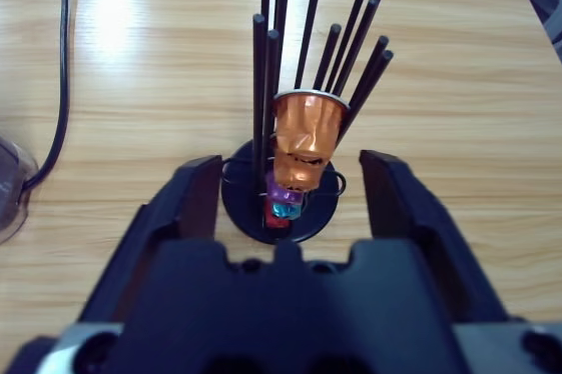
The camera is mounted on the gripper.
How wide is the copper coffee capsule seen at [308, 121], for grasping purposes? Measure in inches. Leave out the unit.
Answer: 1.0
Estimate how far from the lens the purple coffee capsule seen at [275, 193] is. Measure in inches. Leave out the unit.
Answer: 7.0
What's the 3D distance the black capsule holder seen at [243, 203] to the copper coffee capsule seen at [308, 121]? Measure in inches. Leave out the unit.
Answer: 6.2
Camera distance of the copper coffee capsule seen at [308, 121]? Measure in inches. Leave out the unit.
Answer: 4.9
